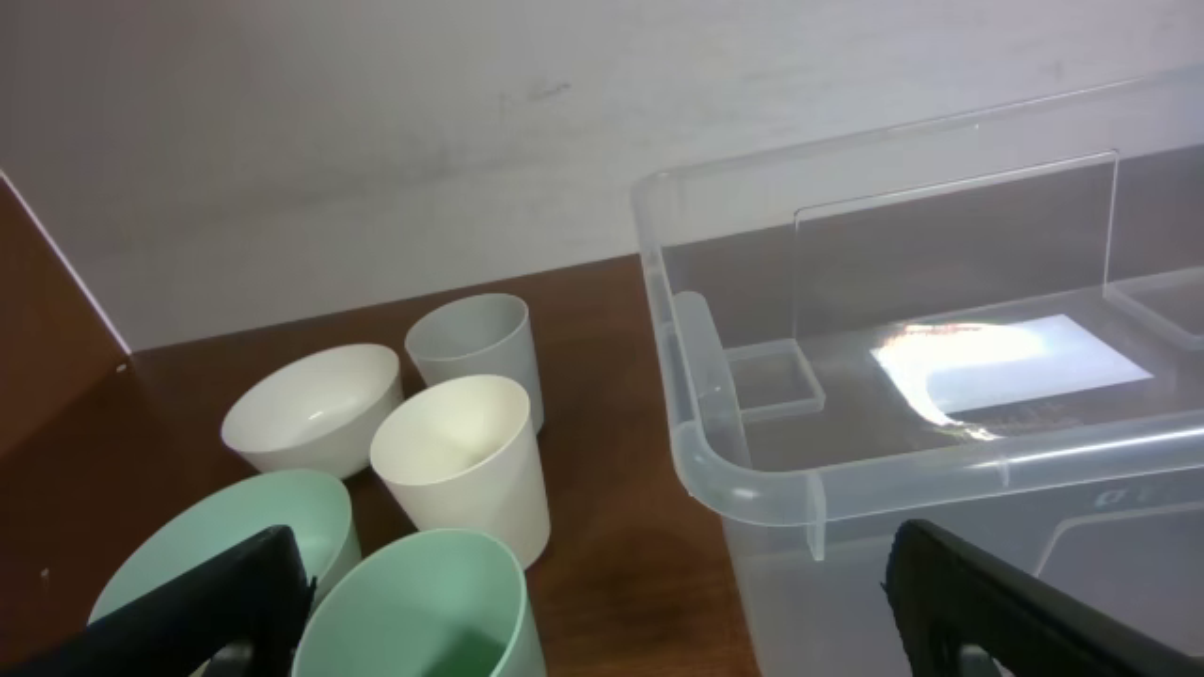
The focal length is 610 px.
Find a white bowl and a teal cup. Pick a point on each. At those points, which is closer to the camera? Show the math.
White bowl: at (303, 422), depth ≈ 45.0 cm
Teal cup: at (424, 617), depth ≈ 23.7 cm
Depths: 23.7 < 45.0
Closer to the camera: teal cup
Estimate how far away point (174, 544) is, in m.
0.317
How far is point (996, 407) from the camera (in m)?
0.333
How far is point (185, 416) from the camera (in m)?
0.545
